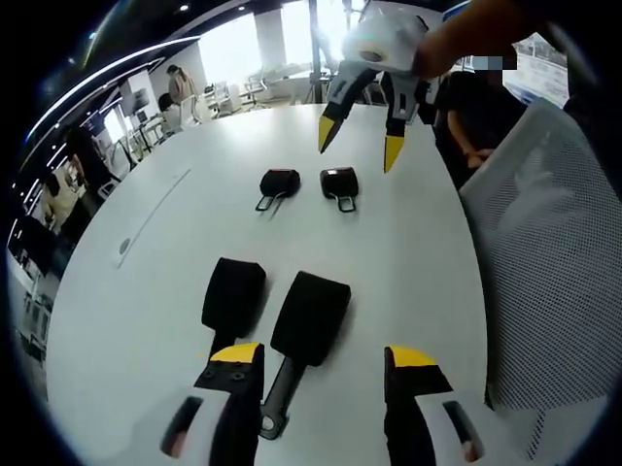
Q1. Estimate the camera's range to pixel (272, 91).
A1. 103.1 in

Q2. From where the camera stands, is pixel (221, 375) or pixel (492, 267) closer?
A2. pixel (221, 375)

Q3. Quick one: pixel (387, 133) or pixel (219, 110), which is farther out from the camera?
A3. pixel (219, 110)

